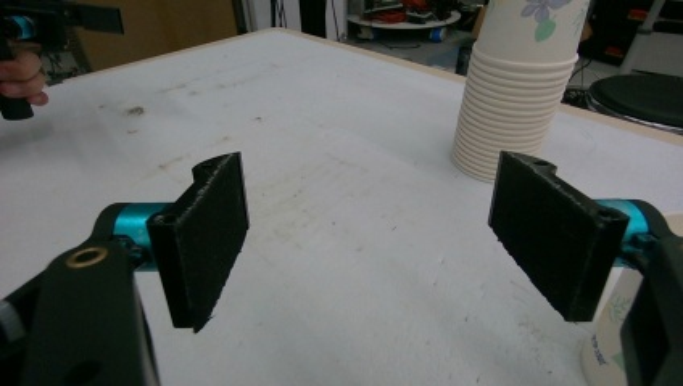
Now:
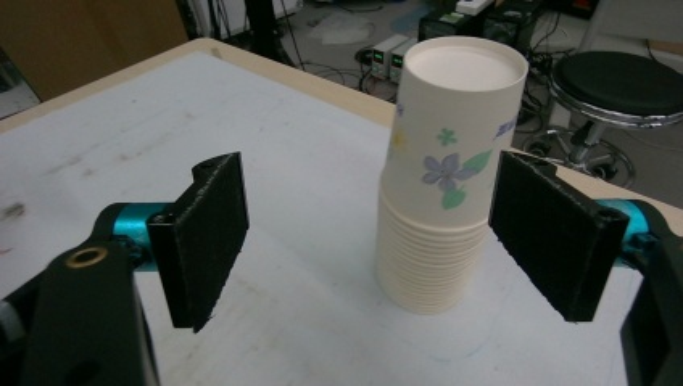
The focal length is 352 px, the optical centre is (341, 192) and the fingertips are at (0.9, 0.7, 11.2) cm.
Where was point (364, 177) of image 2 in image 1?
[433, 106]
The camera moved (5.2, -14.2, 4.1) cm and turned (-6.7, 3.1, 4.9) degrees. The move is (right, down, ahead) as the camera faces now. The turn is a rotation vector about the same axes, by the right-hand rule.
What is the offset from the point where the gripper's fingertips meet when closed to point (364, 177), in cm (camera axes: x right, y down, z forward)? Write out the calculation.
Same point in image 1: (433, 106)
Lens distortion: small
With the camera's turn undone = (433, 106) rotated by (6.7, -3.1, -4.9) degrees = (406, 55)
Shift in y = 55 - 177 = -122 px
Pixels from centre = 55 - 192 = -137 px
Depth = (focal length · move down - pixels from centre · move ahead) / shift = (352 · (-14.2) - (-137) · 4.1) / (-122) = (-4998.4 - (-561.7)) / (-122) = -4436.7 / (-122) = 36.4 cm
Right of the camera = (x - centre x) · depth / focal length = (364 - 341) · 36.4 / 352 = 2.4 cm
Down from the camera = (y - centre y) · depth / focal length = (177 - 192) · 36.4 / 352 = -1.6 cm
From the fingertips = (right, down, depth) - fingertips = (2.4, -1.6, 36.4) - (0.9, 0.7, 11.2) = (1.5, -2.3, 25.2) cm
Would closing now pinch that exact spot? no
